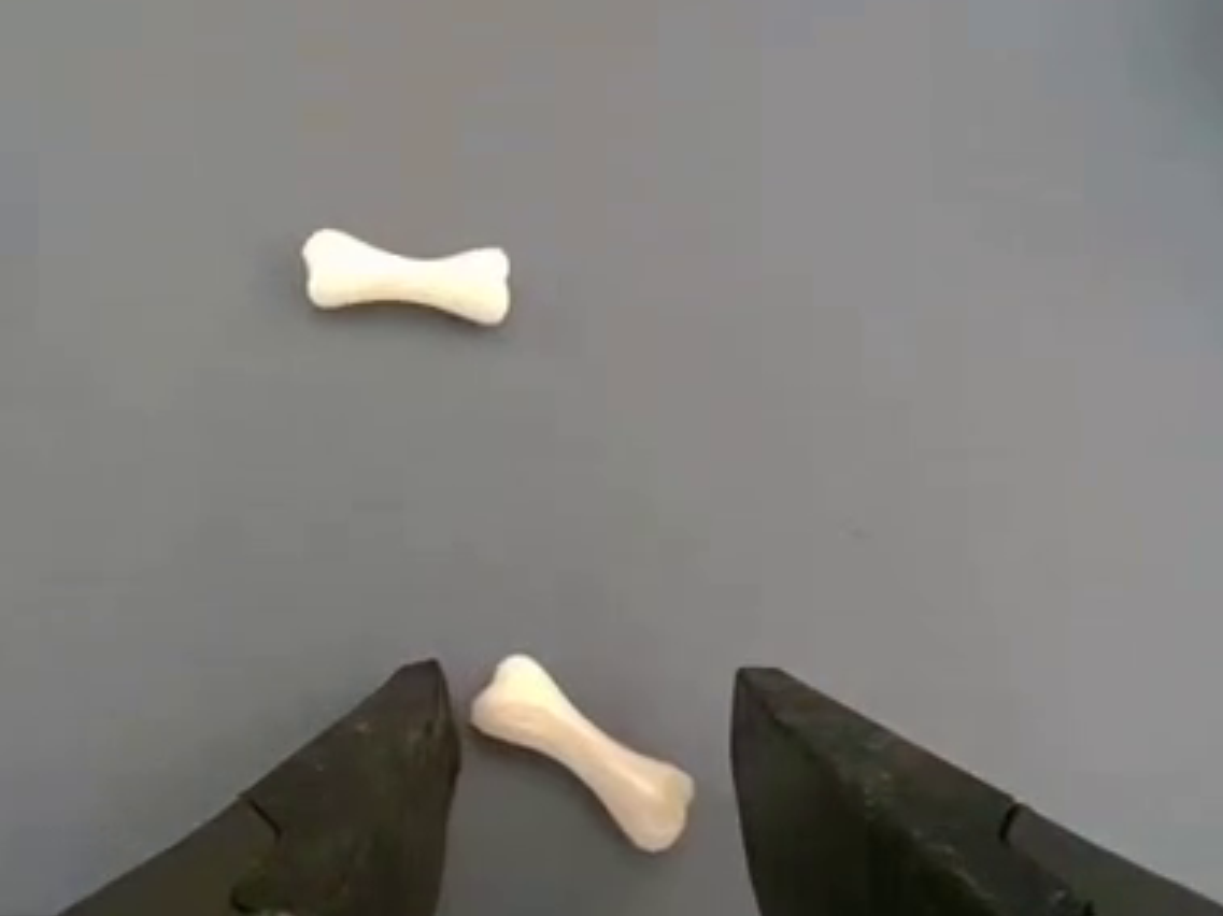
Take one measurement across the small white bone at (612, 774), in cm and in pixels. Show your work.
Physical span ≈ 2.5 cm
Edge pixels: (488, 683), (686, 828)
Span in the image = √((686 - 488)² + (828 - 683)²) = 245 px
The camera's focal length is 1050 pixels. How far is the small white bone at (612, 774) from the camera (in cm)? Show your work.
Distance from the camera = focal length · physical span / span in the image = 1050 · 2.5 / 245 = 10.7 cm
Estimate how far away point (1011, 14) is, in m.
0.180
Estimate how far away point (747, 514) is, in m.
0.129
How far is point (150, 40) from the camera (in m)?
0.134
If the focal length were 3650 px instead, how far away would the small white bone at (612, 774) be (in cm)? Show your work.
Distance from the camera = focal length · physical span / span in the image = 3650 · 2.5 / 245 = 37.2 cm
